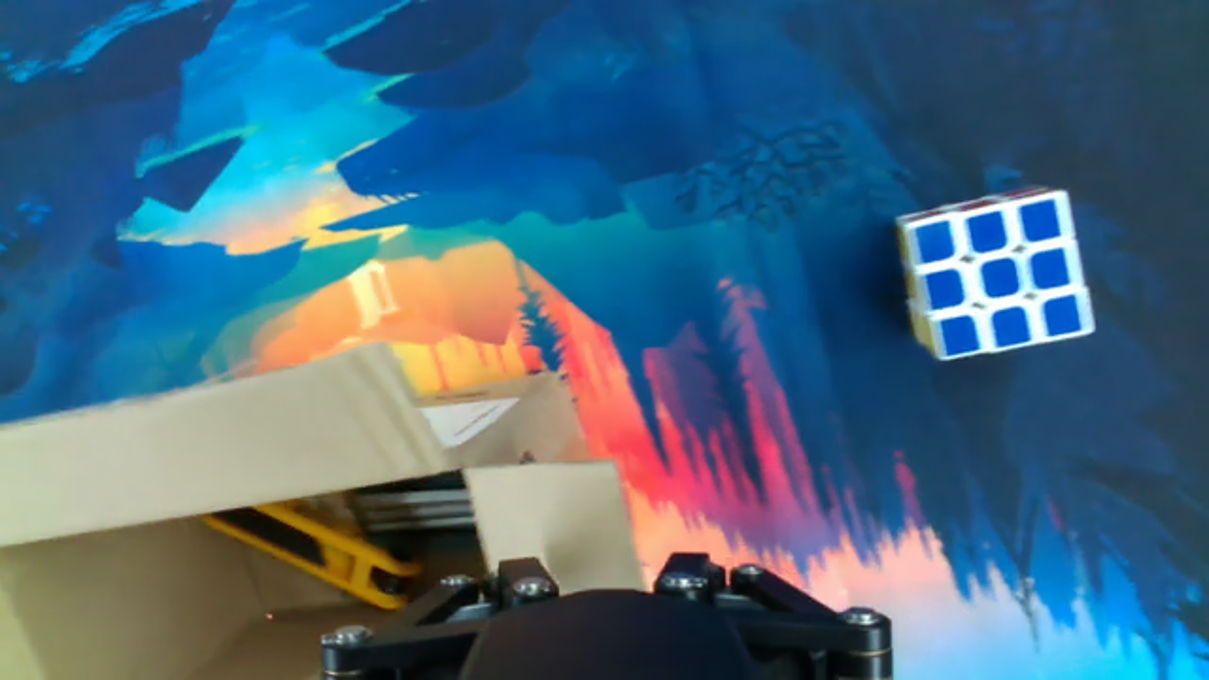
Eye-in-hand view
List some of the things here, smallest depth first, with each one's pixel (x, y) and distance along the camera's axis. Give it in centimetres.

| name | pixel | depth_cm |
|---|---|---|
| blue white puzzle cube | [1000, 272] | 31.8 |
| brown cardboard box | [108, 569] | 39.0 |
| yellow plastic tool | [337, 554] | 44.3 |

